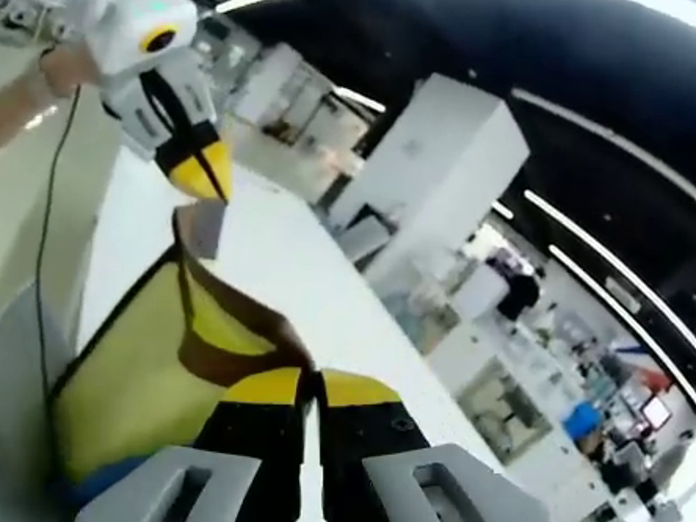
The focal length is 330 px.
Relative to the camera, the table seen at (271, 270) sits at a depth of 1.08 meters.
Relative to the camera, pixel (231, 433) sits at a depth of 0.07 meters.
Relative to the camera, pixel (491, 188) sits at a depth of 3.29 meters.
